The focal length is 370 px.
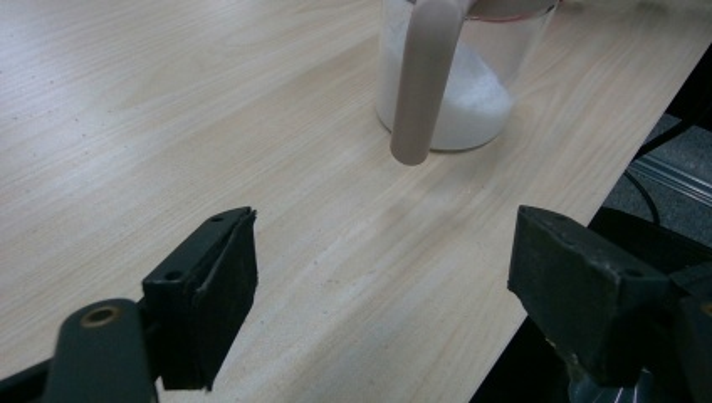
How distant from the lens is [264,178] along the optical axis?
0.631 ft

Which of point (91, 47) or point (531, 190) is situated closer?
point (531, 190)

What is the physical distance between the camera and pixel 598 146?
0.213m

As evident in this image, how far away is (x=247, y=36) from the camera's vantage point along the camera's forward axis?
278 millimetres

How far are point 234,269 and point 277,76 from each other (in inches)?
7.69

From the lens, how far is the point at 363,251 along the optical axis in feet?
0.548

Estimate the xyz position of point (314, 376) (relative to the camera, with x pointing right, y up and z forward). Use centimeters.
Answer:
(-1.5, -6.5, 13.4)

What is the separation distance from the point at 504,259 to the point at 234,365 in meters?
0.122

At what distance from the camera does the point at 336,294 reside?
0.505 feet

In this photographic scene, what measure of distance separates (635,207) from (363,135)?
102.6 centimetres

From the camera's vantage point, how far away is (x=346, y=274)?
0.160 metres

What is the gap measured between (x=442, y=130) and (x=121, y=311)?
0.542 ft

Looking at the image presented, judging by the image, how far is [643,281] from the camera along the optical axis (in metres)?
0.063

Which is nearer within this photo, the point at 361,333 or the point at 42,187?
the point at 361,333

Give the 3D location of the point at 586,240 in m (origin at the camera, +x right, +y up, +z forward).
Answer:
(0.049, -0.008, 0.077)

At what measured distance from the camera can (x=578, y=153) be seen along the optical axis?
209mm

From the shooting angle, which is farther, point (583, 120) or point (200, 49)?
point (200, 49)

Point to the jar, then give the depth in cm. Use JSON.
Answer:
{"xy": [465, 93], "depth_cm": 17.6}
